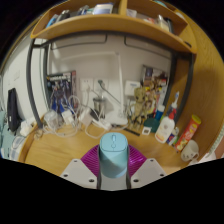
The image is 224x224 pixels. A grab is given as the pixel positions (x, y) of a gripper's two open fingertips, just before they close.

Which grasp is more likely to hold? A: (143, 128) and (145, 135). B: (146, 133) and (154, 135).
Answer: A

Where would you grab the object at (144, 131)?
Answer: [[141, 131], [150, 133]]

